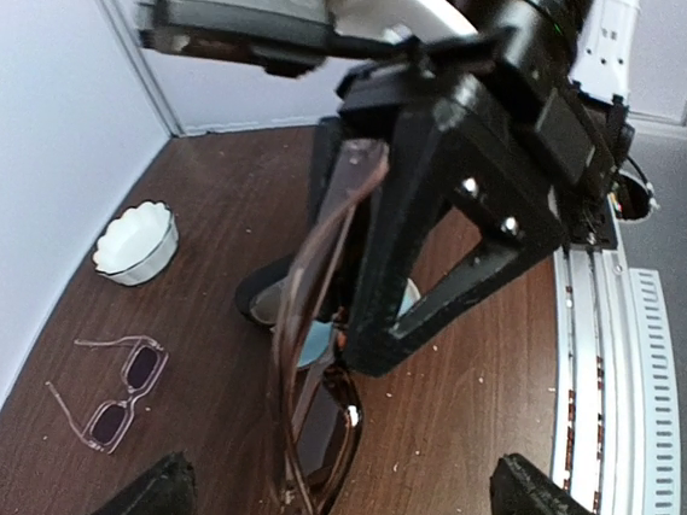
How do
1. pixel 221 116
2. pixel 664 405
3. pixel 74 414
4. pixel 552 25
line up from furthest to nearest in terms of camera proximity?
pixel 221 116
pixel 74 414
pixel 664 405
pixel 552 25

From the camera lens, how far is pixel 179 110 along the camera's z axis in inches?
31.43

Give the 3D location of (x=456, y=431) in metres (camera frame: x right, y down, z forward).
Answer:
(0.100, 0.152, 0.325)

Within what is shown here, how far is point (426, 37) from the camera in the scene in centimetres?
10.6

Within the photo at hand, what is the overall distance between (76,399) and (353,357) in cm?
48.7

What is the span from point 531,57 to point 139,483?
0.133m

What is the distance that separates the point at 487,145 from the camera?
0.092 m

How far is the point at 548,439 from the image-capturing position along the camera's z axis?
29.9cm

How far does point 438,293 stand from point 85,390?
500 millimetres

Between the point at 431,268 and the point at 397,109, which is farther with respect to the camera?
the point at 431,268

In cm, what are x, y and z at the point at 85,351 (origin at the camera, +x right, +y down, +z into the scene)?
(-35.5, 12.7, 47.0)

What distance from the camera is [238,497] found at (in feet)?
1.055

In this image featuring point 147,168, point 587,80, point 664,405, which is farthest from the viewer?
point 147,168

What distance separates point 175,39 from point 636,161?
611 millimetres

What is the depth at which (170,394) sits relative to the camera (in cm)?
40.4

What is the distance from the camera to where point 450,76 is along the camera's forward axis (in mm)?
95

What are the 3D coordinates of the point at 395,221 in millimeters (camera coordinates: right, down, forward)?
(13, -9, 102)

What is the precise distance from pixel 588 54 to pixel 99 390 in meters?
0.668

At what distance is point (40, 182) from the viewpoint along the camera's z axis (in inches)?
20.99

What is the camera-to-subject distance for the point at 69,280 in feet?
1.881

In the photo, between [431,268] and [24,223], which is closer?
[431,268]

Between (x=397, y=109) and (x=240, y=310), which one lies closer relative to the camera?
(x=397, y=109)

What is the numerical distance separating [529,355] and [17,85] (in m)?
0.795
